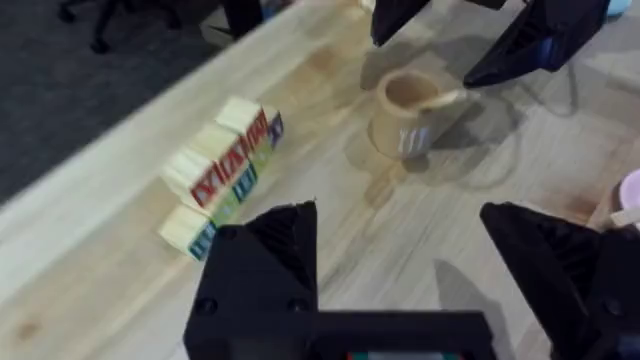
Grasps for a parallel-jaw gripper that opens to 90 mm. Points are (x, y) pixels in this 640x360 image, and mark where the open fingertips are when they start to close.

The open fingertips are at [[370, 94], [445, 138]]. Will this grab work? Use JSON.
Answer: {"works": true}

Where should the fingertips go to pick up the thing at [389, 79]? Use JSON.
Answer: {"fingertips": [[363, 108], [460, 125]]}

